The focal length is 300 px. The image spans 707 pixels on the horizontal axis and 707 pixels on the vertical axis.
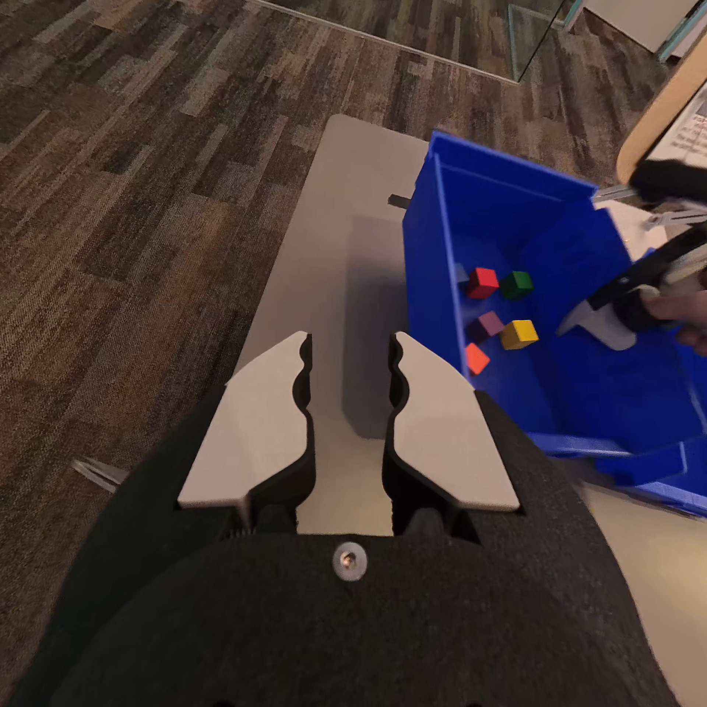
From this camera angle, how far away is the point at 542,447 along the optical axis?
0.235 m

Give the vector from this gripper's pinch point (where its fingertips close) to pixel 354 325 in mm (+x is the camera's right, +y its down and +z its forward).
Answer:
(2, -28, 237)

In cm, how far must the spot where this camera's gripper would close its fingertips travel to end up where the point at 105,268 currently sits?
136.6

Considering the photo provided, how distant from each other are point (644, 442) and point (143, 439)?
44.67 inches

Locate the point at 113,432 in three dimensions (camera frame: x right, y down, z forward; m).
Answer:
(-0.737, 0.243, 0.911)

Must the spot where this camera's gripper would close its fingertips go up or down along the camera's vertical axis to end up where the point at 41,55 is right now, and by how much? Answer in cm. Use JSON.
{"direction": "up", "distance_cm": 147.9}

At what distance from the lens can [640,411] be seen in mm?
269

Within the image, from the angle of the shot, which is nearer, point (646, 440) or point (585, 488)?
point (646, 440)

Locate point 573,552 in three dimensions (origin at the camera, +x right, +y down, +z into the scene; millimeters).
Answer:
(41, 37, 55)

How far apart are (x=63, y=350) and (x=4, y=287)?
1.090 feet

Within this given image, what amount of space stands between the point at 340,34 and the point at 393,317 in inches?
105.63

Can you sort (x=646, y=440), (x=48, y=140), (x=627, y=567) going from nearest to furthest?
(x=646, y=440), (x=627, y=567), (x=48, y=140)

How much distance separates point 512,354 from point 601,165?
8.173 feet

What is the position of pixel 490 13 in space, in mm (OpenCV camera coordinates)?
(1188, -2946, 2570)

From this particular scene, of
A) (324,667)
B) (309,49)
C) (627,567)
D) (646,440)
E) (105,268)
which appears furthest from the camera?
(309,49)

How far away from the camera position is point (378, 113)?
5.746 feet

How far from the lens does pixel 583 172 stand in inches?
74.08

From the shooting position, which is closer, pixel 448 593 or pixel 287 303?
pixel 448 593

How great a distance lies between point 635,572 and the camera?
327 mm

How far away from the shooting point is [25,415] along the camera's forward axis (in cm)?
89.0

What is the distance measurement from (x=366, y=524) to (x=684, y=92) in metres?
0.570

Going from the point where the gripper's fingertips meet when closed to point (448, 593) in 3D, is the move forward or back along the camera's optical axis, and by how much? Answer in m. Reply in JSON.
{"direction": "back", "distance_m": 0.098}

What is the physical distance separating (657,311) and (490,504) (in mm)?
307

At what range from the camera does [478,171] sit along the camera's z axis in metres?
0.320

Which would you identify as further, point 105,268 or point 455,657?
point 105,268

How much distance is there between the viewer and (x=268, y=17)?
196.1 centimetres

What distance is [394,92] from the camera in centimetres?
186.6
